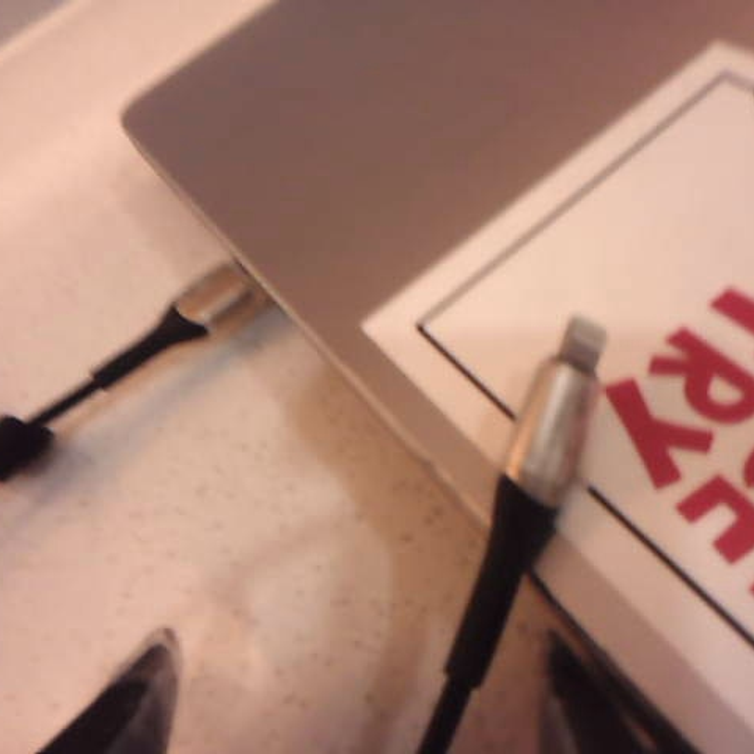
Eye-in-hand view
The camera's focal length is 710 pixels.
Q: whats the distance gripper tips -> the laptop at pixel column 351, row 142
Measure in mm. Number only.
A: 115
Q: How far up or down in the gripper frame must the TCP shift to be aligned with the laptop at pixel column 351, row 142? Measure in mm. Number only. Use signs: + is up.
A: 47
